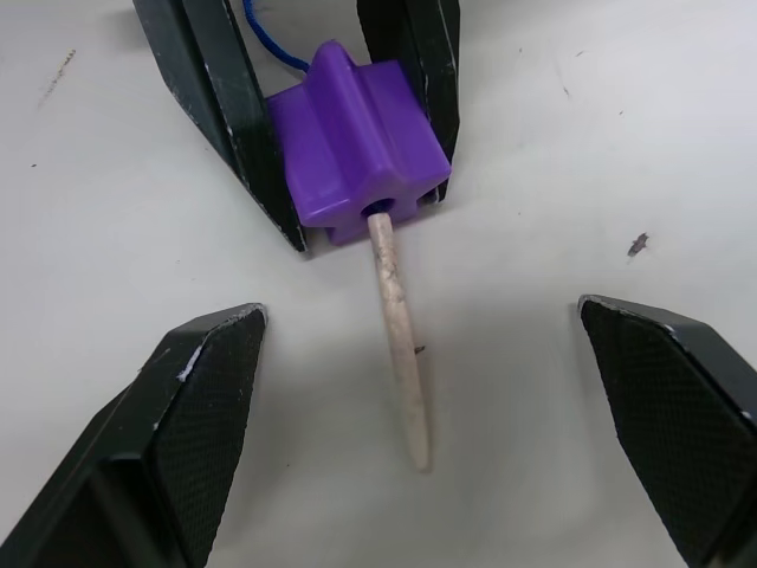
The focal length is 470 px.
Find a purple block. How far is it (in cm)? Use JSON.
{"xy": [358, 142], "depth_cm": 8.6}
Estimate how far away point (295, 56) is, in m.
0.122
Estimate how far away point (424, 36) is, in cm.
9.4
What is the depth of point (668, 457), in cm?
7.3
